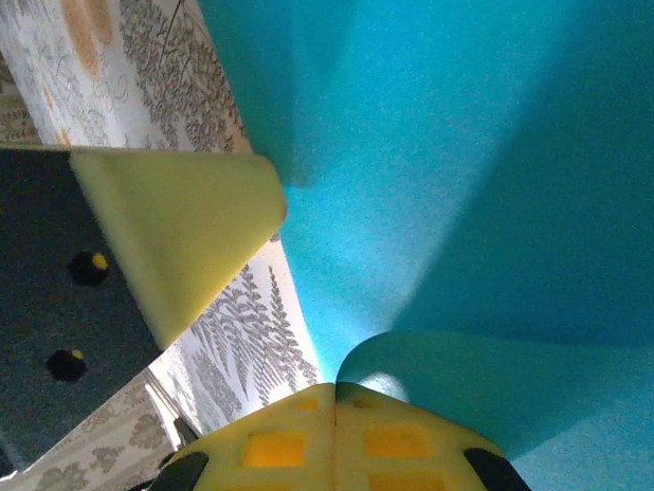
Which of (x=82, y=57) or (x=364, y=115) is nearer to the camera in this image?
(x=364, y=115)

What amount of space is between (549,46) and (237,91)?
0.076 metres

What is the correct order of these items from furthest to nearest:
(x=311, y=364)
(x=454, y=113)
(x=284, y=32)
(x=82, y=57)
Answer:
(x=82, y=57)
(x=311, y=364)
(x=284, y=32)
(x=454, y=113)

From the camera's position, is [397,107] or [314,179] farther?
[314,179]

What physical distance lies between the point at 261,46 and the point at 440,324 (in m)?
0.069

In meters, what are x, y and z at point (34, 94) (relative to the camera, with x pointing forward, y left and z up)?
(0.380, 0.271, 0.140)

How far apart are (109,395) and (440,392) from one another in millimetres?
64

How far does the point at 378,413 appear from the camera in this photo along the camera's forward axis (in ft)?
0.246

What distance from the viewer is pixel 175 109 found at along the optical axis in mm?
139

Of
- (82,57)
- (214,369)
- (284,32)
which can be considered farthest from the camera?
(214,369)

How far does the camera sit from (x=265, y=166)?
0.296ft

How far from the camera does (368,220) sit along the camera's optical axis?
0.084 meters

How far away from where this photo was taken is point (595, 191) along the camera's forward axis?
0.050m

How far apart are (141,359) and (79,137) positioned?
0.274m

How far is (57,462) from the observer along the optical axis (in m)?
0.597

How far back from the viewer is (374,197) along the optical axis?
80 millimetres

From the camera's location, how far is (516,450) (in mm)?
76

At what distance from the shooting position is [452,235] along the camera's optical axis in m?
0.069

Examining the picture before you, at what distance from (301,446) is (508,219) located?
4.9cm

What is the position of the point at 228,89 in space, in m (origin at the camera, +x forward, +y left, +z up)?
(0.107, 0.026, 0.040)

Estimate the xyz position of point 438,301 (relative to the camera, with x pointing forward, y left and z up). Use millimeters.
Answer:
(78, -21, -10)

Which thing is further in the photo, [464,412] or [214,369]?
[214,369]

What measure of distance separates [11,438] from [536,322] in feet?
0.288
